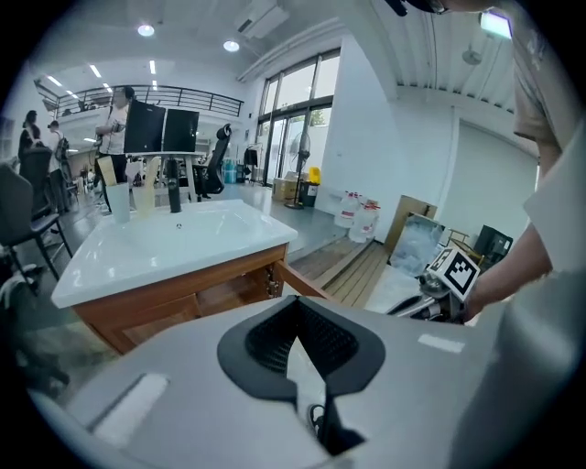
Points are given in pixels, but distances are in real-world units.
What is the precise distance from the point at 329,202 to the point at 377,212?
104.1 cm

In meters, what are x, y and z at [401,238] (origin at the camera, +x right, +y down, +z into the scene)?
(1.419, 0.085, 1.584)

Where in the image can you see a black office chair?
(220, 151)

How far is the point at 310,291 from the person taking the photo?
1.202 feet

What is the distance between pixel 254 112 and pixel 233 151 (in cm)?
175.1

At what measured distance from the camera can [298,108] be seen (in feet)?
10.180

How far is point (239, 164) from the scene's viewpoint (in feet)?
15.684

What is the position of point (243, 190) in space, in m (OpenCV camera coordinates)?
(-1.381, -1.103, 3.488)

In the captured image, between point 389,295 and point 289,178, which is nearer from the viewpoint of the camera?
point 389,295

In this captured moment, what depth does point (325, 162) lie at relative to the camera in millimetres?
2709

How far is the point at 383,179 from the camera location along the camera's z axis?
204.5cm

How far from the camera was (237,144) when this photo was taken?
501.9cm

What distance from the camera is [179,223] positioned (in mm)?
356

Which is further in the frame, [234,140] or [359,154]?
[234,140]

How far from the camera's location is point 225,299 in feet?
1.679

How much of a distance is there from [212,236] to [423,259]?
86.44 inches

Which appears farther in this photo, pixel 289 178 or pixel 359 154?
pixel 289 178

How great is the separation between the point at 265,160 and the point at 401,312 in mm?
5063
